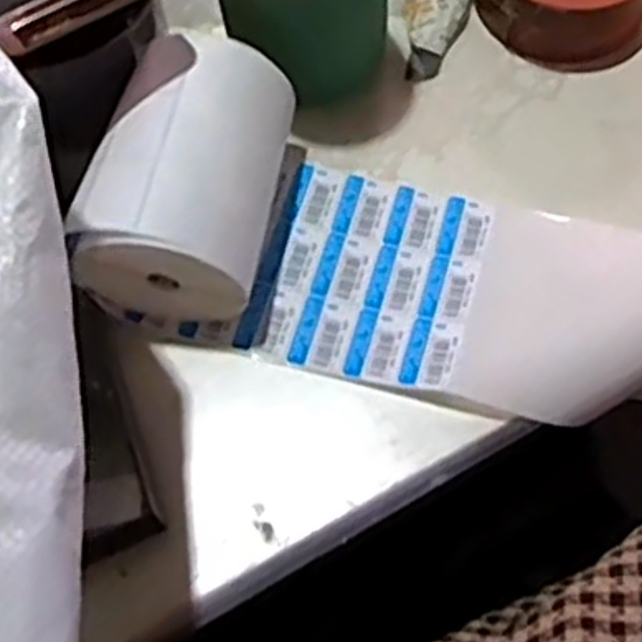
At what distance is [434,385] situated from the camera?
0.442 metres

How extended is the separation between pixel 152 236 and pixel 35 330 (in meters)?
0.109

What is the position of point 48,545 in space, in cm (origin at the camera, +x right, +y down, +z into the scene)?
(-7.6, 6.2, 29.4)

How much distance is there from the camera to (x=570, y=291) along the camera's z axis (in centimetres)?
46.2

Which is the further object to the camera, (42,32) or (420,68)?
(420,68)

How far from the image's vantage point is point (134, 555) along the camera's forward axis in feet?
1.416

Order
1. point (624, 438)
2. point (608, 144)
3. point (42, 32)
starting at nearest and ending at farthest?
point (42, 32) < point (608, 144) < point (624, 438)

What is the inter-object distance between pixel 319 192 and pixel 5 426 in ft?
0.785

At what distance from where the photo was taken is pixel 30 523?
0.956ft

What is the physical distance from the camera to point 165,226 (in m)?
0.410

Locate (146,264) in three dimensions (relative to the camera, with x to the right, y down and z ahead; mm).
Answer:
(-74, -25, 430)

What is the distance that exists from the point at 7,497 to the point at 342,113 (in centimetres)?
29.7

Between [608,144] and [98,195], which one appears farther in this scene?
[608,144]

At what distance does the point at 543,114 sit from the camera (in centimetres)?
51.5

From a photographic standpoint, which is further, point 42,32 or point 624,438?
point 624,438

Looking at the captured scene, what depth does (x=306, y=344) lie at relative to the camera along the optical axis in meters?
0.467

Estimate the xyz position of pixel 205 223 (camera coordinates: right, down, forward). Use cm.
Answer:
(-4.9, -4.2, 41.9)

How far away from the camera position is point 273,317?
0.474 m

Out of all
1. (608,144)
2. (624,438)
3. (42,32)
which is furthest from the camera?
(624,438)

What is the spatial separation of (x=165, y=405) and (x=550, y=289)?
18.8cm

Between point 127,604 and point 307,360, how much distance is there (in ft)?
0.412

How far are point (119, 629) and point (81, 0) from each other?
0.257 m

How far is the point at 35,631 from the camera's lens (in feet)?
0.936
